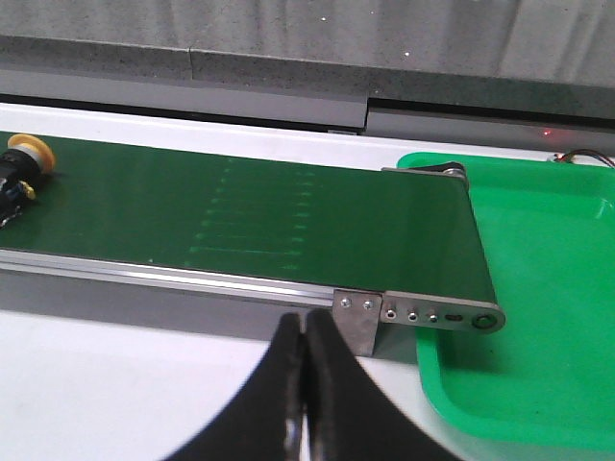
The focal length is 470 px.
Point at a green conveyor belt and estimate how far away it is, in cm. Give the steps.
Pixel: (118, 202)
Endpoints: (38, 195), (478, 240)
Size in pixels = sqrt((478 - 38)**2 + (240 - 195)**2) = 442 px
Actual size ~ 35.3 cm
Depth = focal length * actual size / size in pixels = 470 * 35.3 / 442 = 37.5 cm
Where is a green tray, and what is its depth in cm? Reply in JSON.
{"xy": [534, 381], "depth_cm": 35.1}
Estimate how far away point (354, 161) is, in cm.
58.2
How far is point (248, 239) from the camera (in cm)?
36.0
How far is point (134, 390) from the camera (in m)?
0.34
